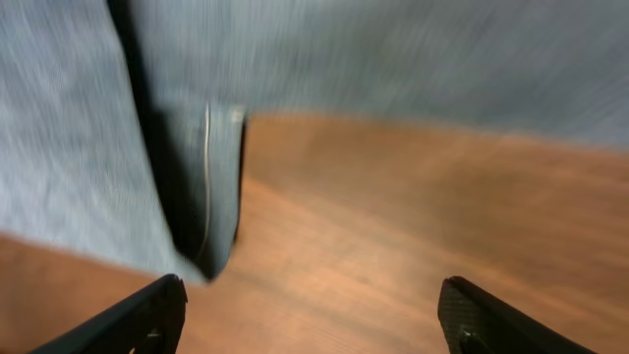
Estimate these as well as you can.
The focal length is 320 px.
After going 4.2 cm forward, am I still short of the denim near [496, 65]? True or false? true
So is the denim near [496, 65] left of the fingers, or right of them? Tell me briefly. Pretty sure it's right.
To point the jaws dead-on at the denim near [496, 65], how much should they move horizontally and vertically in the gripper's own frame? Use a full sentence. It's 7.6 cm to the right and 5.8 cm up in the gripper's frame.
